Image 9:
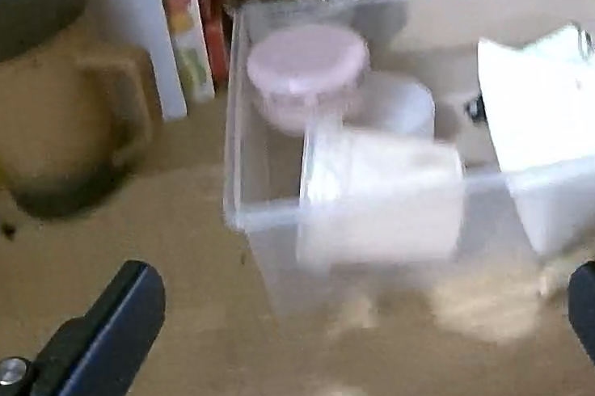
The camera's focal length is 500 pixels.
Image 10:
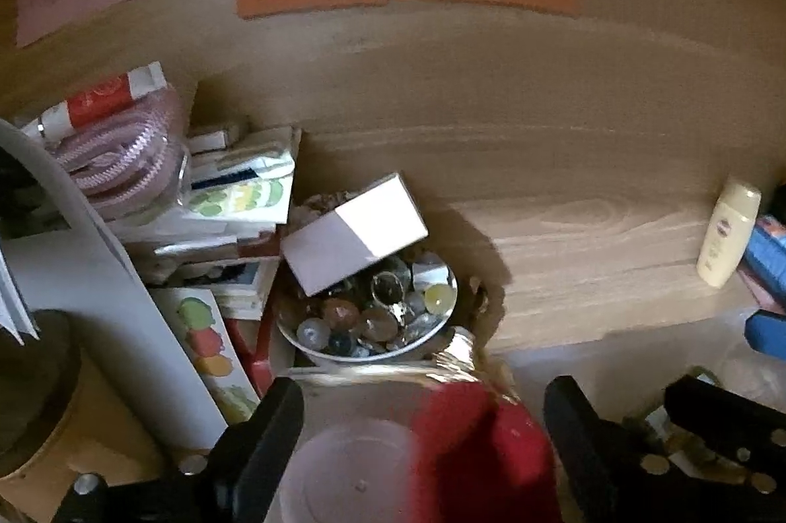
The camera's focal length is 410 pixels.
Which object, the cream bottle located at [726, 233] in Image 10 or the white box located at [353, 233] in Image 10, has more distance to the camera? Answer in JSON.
{"value": "cream bottle"}
